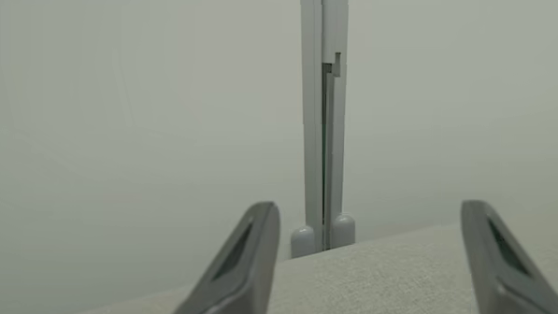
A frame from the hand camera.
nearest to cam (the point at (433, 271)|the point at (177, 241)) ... the point at (433, 271)
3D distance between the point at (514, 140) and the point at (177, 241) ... 60.7 centimeters
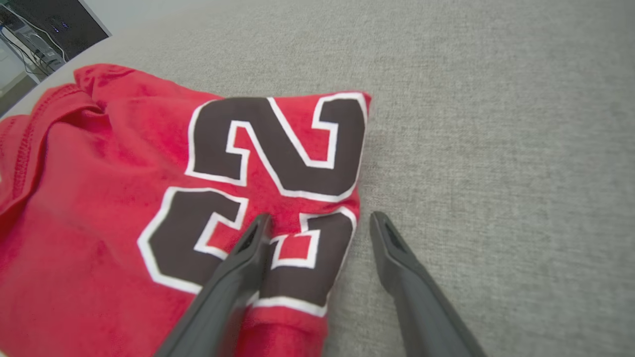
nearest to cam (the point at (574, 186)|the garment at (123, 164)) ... the point at (574, 186)
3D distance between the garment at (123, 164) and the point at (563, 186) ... 18.0 centimeters
